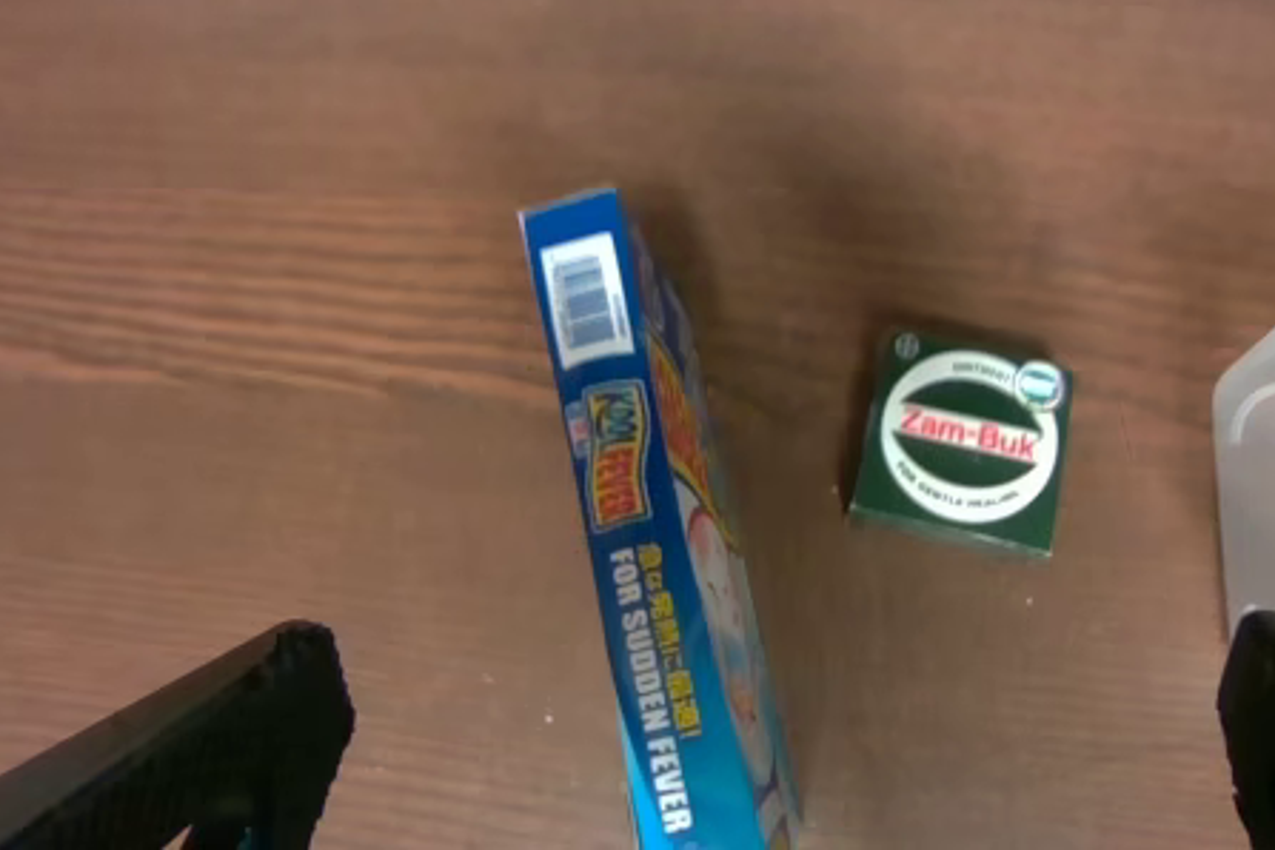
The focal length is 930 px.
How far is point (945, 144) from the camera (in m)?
0.360
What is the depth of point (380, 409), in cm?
32.5
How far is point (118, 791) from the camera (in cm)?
6.4
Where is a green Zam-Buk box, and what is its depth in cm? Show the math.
Pixel: (959, 477)
Opposite edges: (869, 423), (1062, 460)
Size in the image = √((1062 - 869)² + (460 - 423)²) = 197 px
True size ≈ 6.1 cm
Distance = focal length · true size / size in the image = 930 · 6.1 / 197 = 28.8 cm
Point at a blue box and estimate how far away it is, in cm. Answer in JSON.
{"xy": [711, 791], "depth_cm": 18.7}
